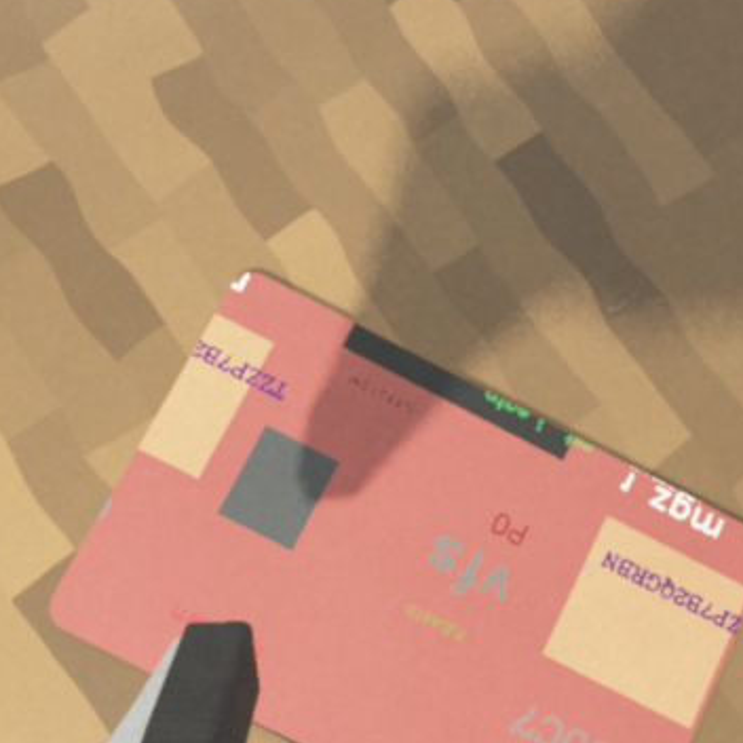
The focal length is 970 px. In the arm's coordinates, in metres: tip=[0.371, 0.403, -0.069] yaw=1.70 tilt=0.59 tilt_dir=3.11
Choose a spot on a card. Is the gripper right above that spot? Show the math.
Card: pixel (423, 581)
Going straight down, the gripper lands at: (524, 625)
Offset right in the picture ≈ -0.014 m
Offset up in the picture ≈ 0.006 m
Picture right, in the arm's axes = (cos(yaw), sin(yaw)) = (cos(1.70), sin(1.70)) = (-0.129, 0.992)
Picture up, in the arm's axes = (-sin(yaw), cos(yaw)) = (-0.992, -0.129)
Move = offset right × picture right + offset up × picture up = -0.014 × (-0.129, 0.992) + 0.006 × (-0.992, -0.129) = (-0.004, -0.015) m
Target = tip + move = (0.371, 0.403) + (-0.004, -0.015) = (0.367, 0.388) m
Distance to move = √((-0.004)² + (-0.015)²) = 0.016 m
Lined up (within 0.02 m)? 0.016 < 0.02, so yes
